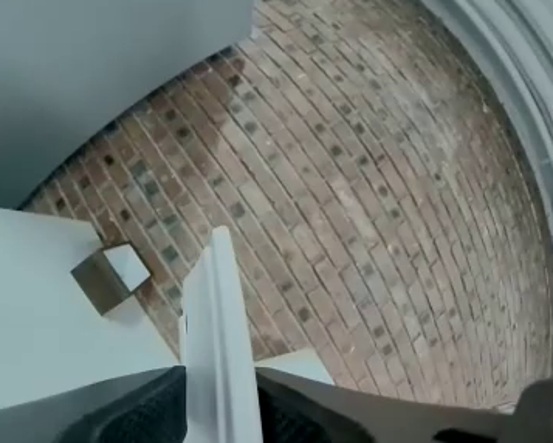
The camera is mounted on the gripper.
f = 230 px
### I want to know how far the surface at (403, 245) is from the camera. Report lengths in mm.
Close to 752 millimeters.

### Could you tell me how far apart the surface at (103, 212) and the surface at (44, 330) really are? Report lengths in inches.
About 17.4 inches, straight-line.

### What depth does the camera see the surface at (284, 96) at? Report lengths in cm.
The depth is 72.1 centimeters.

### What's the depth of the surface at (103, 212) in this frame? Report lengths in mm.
579 millimeters from the camera.

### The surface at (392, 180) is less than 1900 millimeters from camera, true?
Yes

